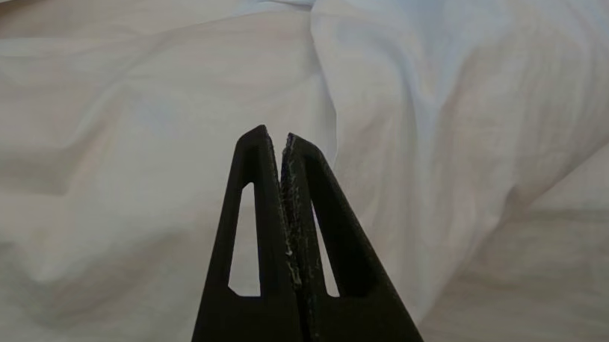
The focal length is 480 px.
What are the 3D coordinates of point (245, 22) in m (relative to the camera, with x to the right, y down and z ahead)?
(-0.041, -0.101, 0.326)

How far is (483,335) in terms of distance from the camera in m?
0.434

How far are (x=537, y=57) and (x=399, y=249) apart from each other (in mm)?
145

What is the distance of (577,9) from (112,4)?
1.078 ft

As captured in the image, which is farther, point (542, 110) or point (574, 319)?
point (574, 319)

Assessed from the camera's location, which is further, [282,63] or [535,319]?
[535,319]

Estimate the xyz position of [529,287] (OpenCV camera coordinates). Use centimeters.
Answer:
(17.9, 9.4, 41.2)

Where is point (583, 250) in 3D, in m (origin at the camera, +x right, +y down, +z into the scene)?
(0.213, 0.062, 0.399)

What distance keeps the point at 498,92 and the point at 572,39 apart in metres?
0.071

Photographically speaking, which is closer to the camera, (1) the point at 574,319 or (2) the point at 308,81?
(2) the point at 308,81

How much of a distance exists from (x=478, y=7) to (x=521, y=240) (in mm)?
180

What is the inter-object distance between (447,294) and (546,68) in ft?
0.623

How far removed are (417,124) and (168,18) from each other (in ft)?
0.701

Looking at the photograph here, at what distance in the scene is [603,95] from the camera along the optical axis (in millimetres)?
333

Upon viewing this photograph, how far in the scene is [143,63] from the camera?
0.969 ft

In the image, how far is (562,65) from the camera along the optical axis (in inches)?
12.34

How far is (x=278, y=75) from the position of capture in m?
0.300

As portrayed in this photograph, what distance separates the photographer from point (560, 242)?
0.393m

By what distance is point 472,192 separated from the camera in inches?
11.57

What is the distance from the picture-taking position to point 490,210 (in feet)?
0.986

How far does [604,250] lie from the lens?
0.401 m
